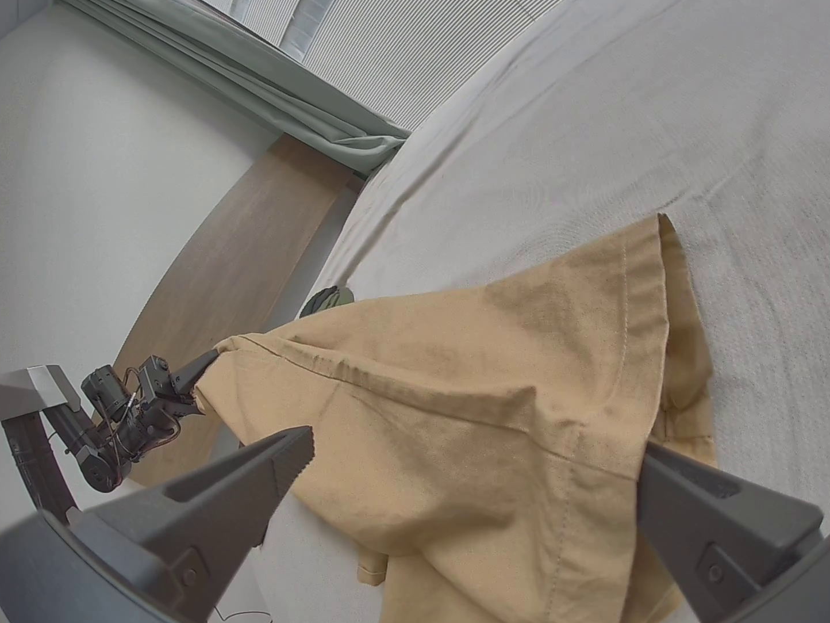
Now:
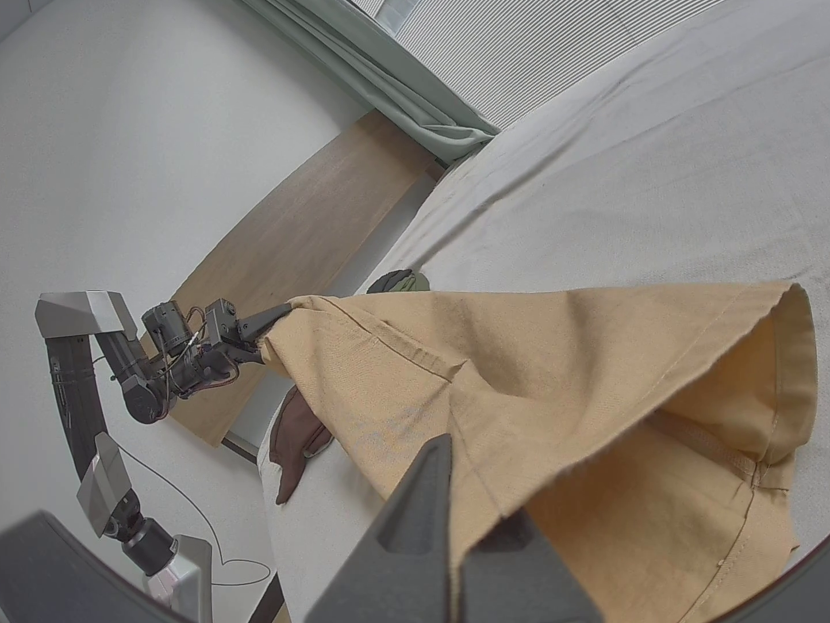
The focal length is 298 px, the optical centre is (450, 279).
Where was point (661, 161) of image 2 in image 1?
[541, 127]
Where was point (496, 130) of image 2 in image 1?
[407, 133]
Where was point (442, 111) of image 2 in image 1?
[352, 124]
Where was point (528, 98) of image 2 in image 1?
[433, 97]
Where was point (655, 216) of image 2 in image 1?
[535, 179]
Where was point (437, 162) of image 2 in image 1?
[355, 175]
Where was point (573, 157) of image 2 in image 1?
[468, 143]
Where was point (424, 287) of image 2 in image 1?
[348, 300]
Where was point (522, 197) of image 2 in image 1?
[426, 192]
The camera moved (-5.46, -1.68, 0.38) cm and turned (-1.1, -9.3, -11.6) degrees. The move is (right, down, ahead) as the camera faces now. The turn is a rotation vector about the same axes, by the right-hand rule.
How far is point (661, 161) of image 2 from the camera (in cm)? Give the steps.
Same point in image 1: (541, 127)
Lens distortion: too large to triangulate
Estimated depth ≈ 28.7 cm
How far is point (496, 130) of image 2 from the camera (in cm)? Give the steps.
Same point in image 1: (407, 133)
Lens distortion: too large to triangulate
Estimated depth ≈ 118.7 cm
